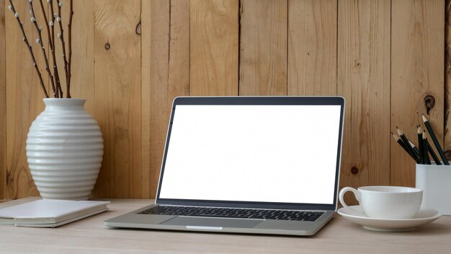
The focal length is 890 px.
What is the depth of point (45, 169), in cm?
149.7
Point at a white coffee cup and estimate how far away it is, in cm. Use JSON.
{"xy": [386, 200], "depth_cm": 124.2}
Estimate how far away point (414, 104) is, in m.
1.483
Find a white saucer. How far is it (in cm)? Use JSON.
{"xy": [389, 222], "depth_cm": 122.2}
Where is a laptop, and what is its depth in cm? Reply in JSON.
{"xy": [247, 166], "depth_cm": 143.7}
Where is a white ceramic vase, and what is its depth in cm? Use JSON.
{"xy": [65, 150], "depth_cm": 149.3}
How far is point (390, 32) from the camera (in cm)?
149.1
